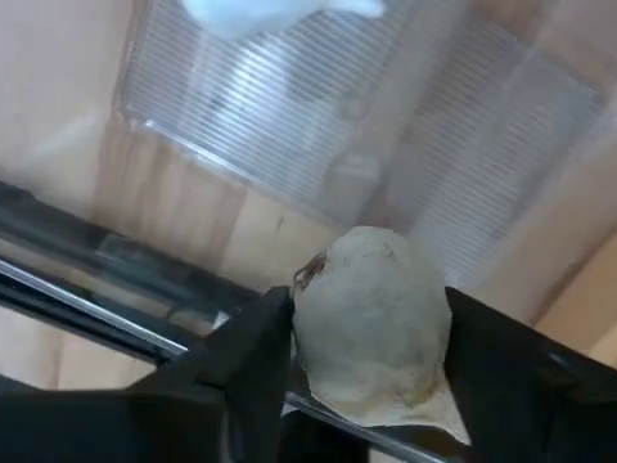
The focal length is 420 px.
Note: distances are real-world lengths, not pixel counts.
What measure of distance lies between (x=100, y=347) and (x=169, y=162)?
150mm

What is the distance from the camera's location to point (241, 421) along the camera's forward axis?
0.216 feet

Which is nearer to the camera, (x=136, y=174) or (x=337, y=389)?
(x=337, y=389)

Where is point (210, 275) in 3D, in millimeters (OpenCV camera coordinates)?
(-59, 27, 252)

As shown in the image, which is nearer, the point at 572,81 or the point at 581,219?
the point at 572,81

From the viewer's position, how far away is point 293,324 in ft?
0.318

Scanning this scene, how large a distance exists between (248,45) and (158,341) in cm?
17.8

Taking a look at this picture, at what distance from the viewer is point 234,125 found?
20.7 cm

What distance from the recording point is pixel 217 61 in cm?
19.4

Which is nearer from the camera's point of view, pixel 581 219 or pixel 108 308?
pixel 581 219

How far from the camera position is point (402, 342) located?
86mm

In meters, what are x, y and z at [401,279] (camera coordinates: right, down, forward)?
(0.020, 0.010, 0.088)

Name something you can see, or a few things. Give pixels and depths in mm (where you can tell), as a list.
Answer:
- clear basket (334, 143)
- white garlic (372, 327): 86 mm

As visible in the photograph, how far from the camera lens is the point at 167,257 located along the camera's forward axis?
25.1 cm

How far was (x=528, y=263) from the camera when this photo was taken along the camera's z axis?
21.8cm

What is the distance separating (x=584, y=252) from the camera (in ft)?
0.690

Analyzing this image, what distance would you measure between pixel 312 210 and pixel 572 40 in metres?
0.138

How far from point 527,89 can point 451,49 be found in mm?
38
